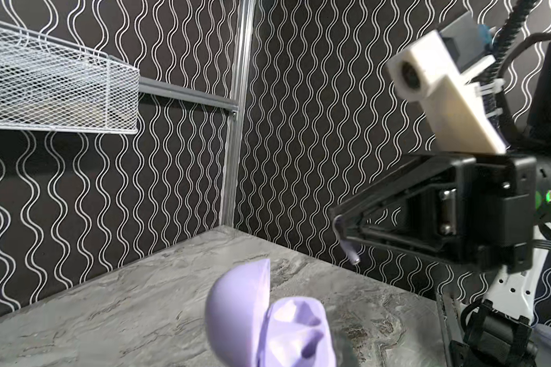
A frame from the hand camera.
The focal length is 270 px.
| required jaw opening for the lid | 0.017 m |
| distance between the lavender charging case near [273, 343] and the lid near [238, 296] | 0.015 m |
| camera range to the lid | 0.075 m |
